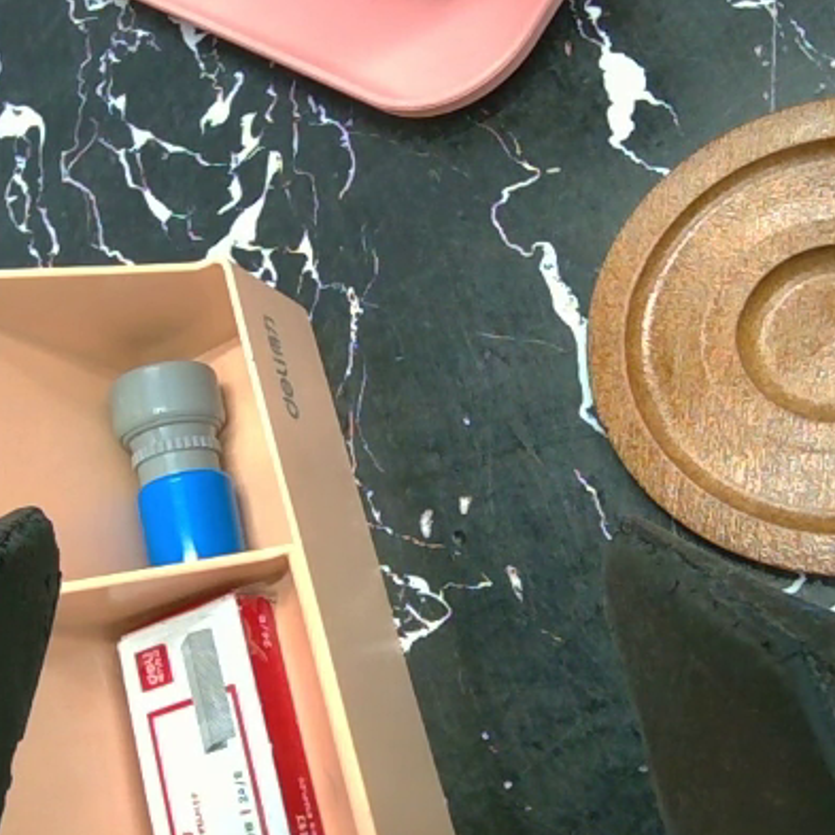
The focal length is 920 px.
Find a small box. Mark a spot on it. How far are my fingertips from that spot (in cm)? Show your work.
Where the fingertips would meet: at (327, 535), depth ≈ 14.9 cm
Small box: at (217, 736), depth ≈ 21.6 cm
Forward = object depth − fingertip depth = 21.6 − 14.9 = 6.7 cm
Right of the fingertips ≈ -2.7 cm
Down from the fingertips ≈ 5.5 cm
Distance = √(forward² + right² + down²) = √(6.7² + (-2.7)² + 5.5²) = 9.1 cm
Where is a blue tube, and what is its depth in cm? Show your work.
Pixel: (188, 500)
Opposite edges: (143, 524), (235, 507)
Span in pixels = √((235 − 143)² + (524 − 507)²) = 94 px
True span ≈ 2.6 cm
Depth = focal length × true span / span in pixels = 920 × 2.6 / 94 = 25.4 cm
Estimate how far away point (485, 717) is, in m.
0.23
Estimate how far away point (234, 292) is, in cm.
24.0
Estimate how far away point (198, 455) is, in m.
0.26
